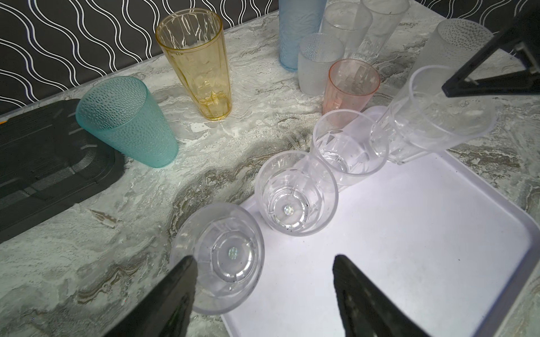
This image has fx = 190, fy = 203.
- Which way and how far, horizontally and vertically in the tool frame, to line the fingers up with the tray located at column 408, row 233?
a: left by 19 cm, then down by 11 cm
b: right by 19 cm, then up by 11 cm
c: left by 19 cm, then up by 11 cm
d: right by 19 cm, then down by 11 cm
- d
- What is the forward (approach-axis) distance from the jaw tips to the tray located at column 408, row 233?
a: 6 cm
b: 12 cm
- b
